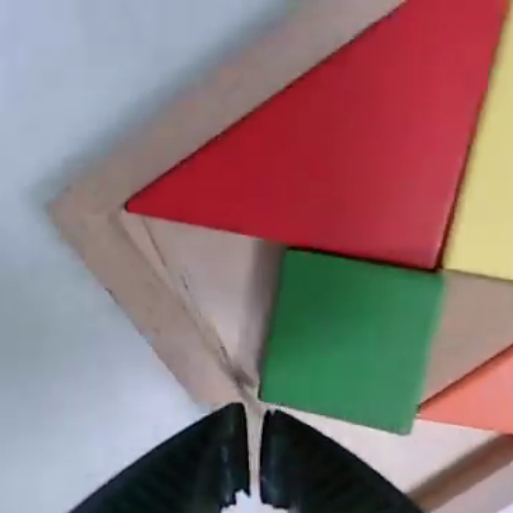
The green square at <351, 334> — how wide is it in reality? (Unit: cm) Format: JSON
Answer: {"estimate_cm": 3.7}
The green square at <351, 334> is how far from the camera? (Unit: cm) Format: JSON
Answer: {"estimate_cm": 14.5}
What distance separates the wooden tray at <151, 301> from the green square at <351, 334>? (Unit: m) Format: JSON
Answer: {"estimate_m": 0.048}
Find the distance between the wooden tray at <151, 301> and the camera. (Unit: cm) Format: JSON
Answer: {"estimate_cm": 15.0}
